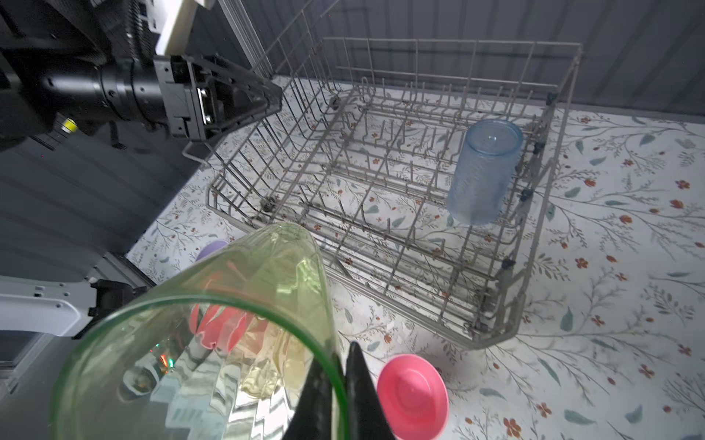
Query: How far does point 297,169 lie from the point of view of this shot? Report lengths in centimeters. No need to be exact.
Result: 63 centimeters
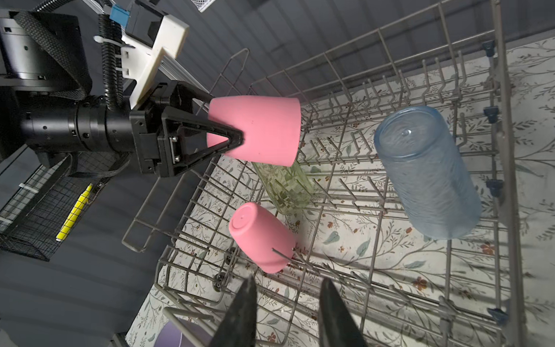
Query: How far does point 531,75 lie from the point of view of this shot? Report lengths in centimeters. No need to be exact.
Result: 35 centimeters
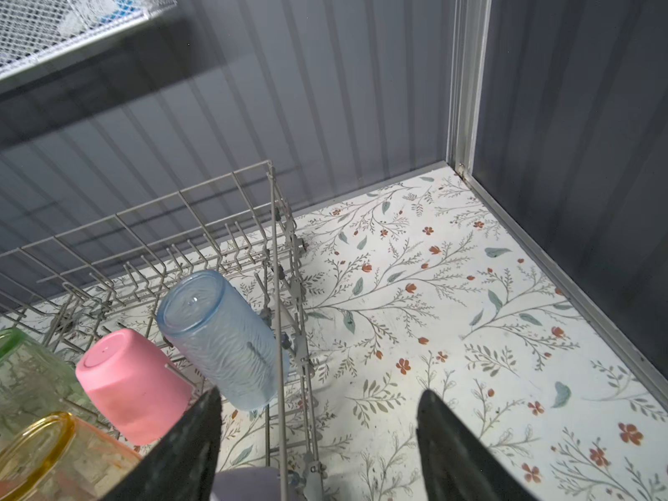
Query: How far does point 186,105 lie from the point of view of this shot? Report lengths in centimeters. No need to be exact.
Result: 43 centimeters
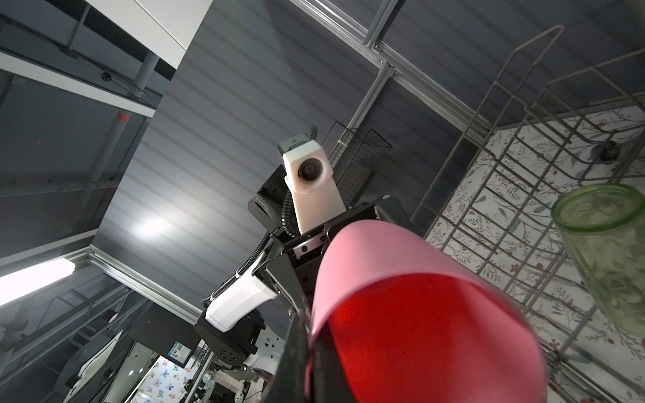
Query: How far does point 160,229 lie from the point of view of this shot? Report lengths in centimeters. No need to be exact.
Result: 77 centimeters
